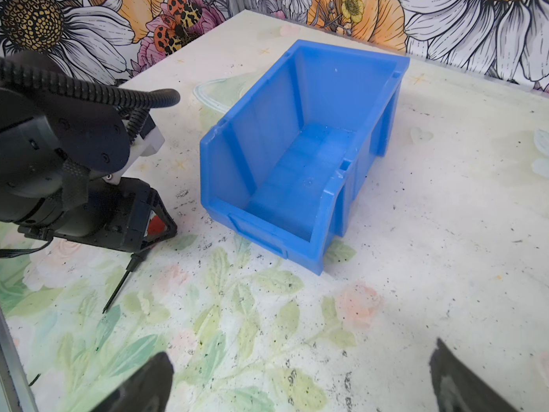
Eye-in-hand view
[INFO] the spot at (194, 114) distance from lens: 513 mm
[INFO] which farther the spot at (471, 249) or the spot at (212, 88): the spot at (212, 88)
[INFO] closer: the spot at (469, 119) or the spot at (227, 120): the spot at (227, 120)
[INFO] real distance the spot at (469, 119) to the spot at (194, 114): 465 mm
